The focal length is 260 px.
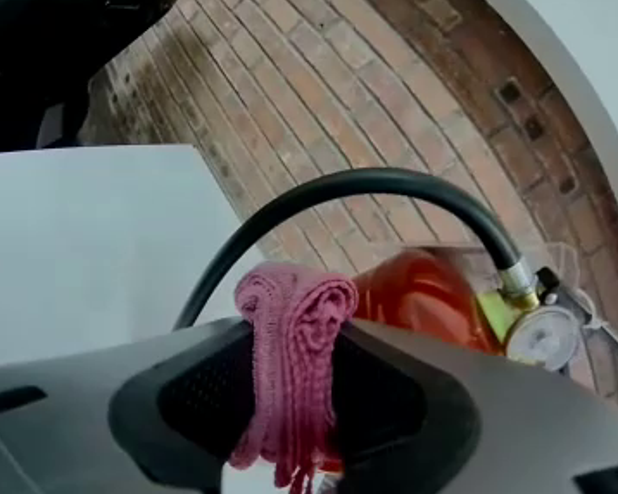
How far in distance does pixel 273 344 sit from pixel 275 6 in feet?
2.169

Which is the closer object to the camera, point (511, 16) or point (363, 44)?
point (511, 16)

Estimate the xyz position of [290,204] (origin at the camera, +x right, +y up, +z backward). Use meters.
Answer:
(-0.009, 0.021, -0.133)

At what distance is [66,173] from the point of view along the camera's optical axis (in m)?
0.335

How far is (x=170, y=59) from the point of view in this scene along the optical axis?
0.582 m

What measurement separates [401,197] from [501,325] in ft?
1.307

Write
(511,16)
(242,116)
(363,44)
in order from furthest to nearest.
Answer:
(242,116) > (363,44) > (511,16)

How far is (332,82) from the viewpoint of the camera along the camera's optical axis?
451 millimetres

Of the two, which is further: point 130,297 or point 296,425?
point 130,297

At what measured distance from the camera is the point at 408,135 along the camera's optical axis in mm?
435

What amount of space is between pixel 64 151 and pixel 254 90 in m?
0.416

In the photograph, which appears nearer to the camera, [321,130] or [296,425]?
[296,425]

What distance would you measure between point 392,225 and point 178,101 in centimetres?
65.8

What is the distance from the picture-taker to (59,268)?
11.48 inches

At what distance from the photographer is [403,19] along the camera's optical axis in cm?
35.7

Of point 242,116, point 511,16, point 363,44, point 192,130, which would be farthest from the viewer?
point 192,130

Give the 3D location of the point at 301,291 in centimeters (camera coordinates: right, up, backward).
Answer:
(-0.3, -1.7, -10.1)

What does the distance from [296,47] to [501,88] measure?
1.358 feet

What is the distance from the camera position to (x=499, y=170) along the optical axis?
393 mm

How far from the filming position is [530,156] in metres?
0.363

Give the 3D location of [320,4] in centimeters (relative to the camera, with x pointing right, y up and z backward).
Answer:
(3.0, 49.4, -39.6)

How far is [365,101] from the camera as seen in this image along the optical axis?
1.449ft

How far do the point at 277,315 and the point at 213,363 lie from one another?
0.029m
